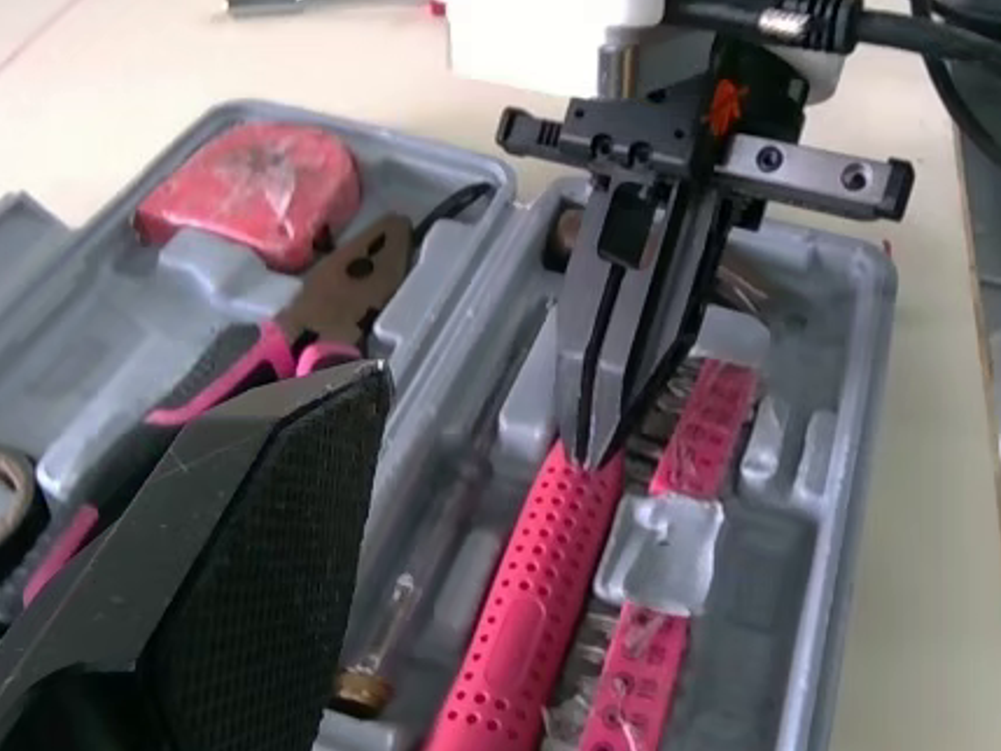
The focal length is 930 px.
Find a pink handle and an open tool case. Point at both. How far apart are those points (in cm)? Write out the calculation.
Pink handle: at (519, 623), depth ≈ 20.1 cm
Open tool case: at (822, 462), depth ≈ 23.1 cm
Difference in the image plane ≈ 7.8 cm
Depth difference = 23.1 - 20.1 = 3.0 cm
Total distance = sqrt(difference in the image plane^2 + depth difference^2) = sqrt(7.8^2 + 3.0^2) = 8.4 cm
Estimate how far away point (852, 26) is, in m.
0.164
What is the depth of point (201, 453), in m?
0.073
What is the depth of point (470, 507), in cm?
22.7
